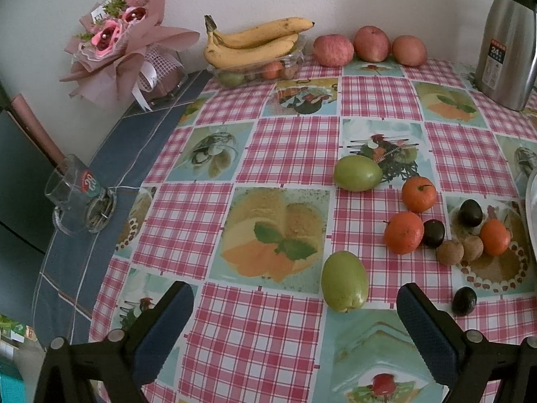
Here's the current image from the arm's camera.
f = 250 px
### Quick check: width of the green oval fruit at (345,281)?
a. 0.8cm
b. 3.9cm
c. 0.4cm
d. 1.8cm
b. 3.9cm

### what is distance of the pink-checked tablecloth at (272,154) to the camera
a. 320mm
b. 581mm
a. 320mm

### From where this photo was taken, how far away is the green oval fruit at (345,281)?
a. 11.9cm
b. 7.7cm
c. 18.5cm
c. 18.5cm

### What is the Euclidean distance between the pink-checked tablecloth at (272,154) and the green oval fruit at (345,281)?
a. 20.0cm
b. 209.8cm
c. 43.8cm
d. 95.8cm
a. 20.0cm

